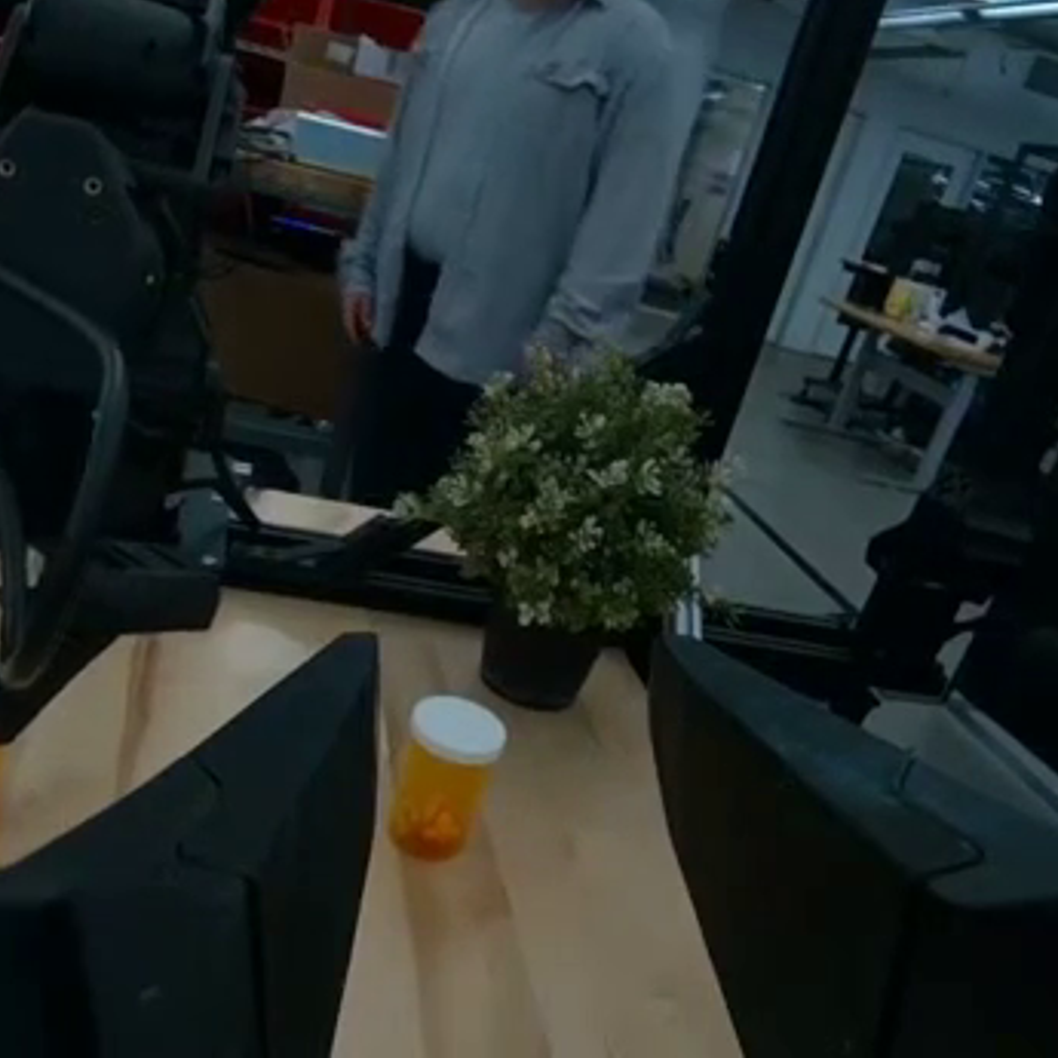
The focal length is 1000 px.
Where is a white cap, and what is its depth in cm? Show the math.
Pixel: (455, 731)
Endpoints: (412, 731), (504, 731)
Apparent span = 504 − 412 = 92 px
Actual span ≈ 4.5 cm
Distance from the camera = focal length × actual span ÷ apparent span = 1000 × 4.5 ÷ 92 = 48.9 cm
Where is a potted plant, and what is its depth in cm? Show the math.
Pixel: (578, 510)
Endpoints: (474, 412), (656, 615)
Apparent span = √((656 − 474)² + (615 − 412)²) = 273 px
Actual span ≈ 15.6 cm
Distance from the camera = focal length × actual span ÷ apparent span = 1000 × 15.6 ÷ 273 = 57.1 cm
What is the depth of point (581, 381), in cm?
56.9
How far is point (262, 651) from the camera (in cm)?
61.2
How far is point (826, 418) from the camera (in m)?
5.34
